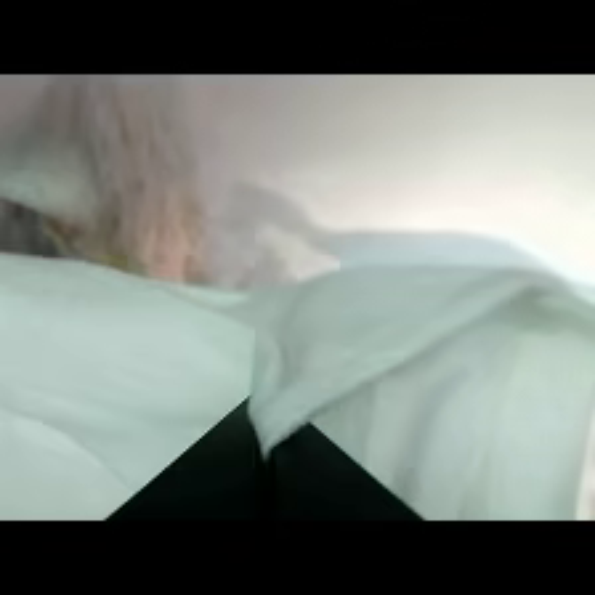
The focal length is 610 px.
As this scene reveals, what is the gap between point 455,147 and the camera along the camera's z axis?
0.276 metres

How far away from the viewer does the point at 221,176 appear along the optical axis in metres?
0.328

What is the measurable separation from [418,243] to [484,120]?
0.061m

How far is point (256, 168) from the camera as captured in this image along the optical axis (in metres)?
0.319

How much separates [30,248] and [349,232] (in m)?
0.205

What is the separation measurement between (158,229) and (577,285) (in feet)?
0.692

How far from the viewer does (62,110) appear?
39.2 centimetres

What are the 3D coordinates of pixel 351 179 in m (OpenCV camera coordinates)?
(0.045, -0.073, 0.295)

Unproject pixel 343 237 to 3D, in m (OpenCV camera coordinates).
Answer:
(0.041, -0.045, 0.292)

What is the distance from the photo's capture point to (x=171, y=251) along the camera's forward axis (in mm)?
334

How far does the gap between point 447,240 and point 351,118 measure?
0.081 meters

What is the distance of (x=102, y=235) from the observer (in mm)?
357

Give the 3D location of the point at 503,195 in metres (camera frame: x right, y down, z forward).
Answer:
(0.106, -0.058, 0.263)

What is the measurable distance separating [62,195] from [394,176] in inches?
8.13

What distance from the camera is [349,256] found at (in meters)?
0.288

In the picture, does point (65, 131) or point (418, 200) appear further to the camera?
point (65, 131)

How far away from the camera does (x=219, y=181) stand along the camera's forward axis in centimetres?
32.8

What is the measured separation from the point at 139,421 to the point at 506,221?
18.4cm

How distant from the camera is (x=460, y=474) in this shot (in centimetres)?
22.7

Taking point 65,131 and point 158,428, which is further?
point 65,131

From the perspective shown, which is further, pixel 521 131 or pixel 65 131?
pixel 65 131
